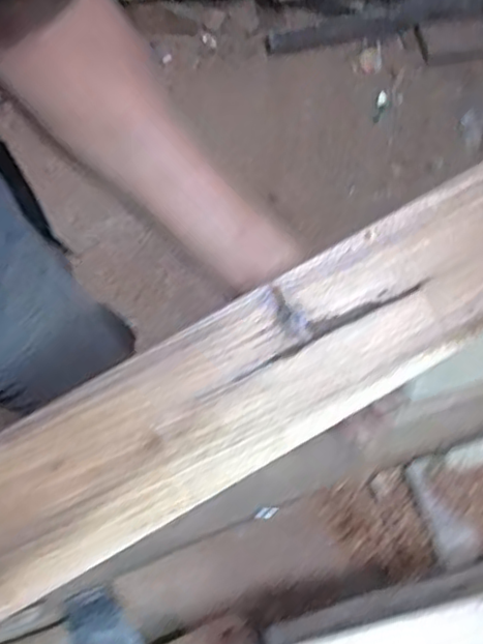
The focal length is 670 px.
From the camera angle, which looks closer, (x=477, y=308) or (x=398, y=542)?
(x=477, y=308)

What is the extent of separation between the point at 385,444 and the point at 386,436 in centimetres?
1.5

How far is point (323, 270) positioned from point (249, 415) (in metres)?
0.109

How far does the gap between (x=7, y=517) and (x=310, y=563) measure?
1.233ft

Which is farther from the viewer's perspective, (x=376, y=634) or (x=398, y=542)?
(x=398, y=542)

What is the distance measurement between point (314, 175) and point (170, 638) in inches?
47.57

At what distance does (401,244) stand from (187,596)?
0.448m

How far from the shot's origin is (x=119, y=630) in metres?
0.653

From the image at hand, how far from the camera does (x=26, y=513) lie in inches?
17.05

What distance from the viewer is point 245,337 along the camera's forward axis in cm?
44.5

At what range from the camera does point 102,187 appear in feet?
4.747

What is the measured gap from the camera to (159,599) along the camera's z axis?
697mm

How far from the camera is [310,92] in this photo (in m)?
1.622

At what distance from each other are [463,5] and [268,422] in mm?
1627

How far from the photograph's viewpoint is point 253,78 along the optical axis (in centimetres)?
164.8

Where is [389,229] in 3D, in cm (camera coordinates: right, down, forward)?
(10.2, -6.4, 45.3)

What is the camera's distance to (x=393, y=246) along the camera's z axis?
17.77 inches

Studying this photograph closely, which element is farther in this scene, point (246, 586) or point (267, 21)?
point (267, 21)

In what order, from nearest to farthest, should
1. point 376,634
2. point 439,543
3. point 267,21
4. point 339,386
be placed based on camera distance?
point 376,634 → point 339,386 → point 439,543 → point 267,21

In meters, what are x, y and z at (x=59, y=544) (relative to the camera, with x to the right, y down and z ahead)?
(-0.116, 0.141, 0.432)

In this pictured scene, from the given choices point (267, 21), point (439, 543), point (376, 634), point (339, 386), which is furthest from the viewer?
point (267, 21)

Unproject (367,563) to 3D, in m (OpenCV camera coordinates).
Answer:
(0.130, 0.248, 0.691)

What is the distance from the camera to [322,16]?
161.7 centimetres
